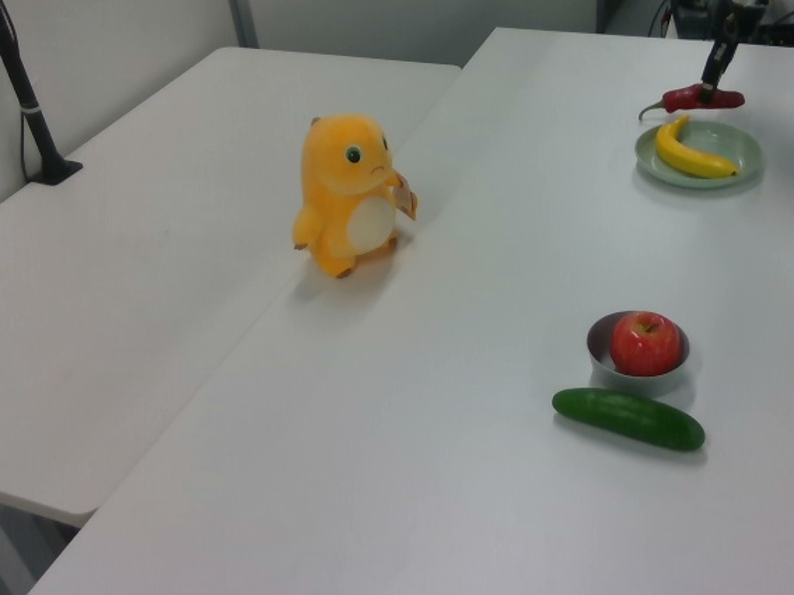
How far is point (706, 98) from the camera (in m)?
1.457
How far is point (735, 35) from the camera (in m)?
1.372
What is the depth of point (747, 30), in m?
1.367
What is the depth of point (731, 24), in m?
1.364
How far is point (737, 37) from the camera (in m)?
1.374
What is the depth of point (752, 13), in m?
1.356
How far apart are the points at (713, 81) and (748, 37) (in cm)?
8.8
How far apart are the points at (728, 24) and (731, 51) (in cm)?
5.3
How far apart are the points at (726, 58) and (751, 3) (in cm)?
10.1
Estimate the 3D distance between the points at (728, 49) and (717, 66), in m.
0.034
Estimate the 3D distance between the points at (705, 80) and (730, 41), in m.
0.075
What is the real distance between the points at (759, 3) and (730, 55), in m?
0.101
